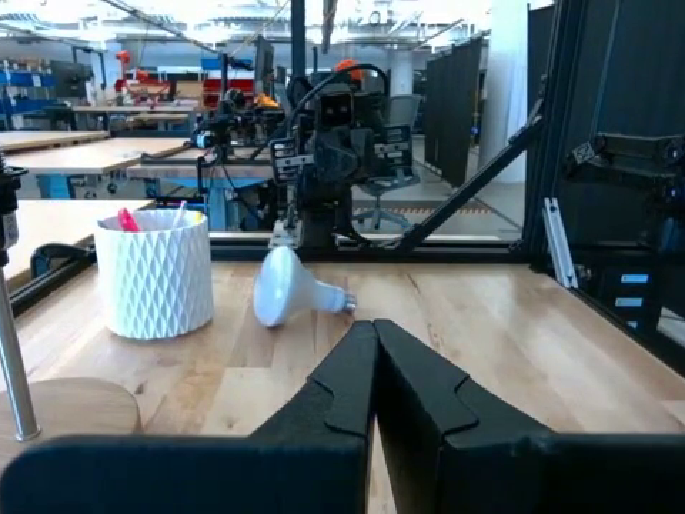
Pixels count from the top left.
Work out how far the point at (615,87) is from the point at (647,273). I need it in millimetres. It's about 1834 millimetres.
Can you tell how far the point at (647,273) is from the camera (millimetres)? About 785 millimetres from the camera.
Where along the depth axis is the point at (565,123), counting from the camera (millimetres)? Looks like 700 millimetres.
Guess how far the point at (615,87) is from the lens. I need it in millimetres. Its depth is about 2214 millimetres.
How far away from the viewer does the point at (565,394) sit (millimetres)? 418 millimetres from the camera.
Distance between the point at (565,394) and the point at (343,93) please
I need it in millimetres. Approximately 417 millimetres.
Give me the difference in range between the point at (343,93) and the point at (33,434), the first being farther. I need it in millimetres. My estimate is 273 millimetres.
